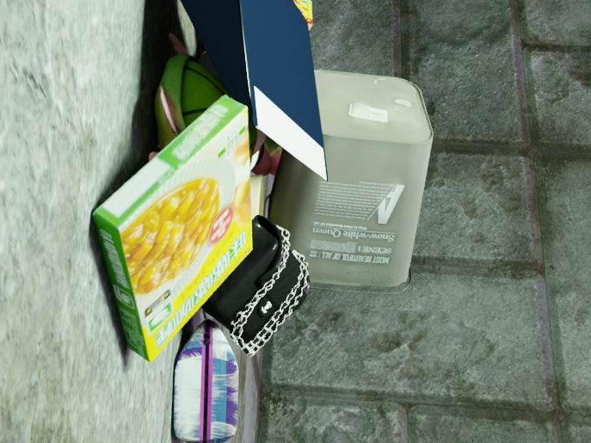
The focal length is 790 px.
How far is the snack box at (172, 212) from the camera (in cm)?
57.2
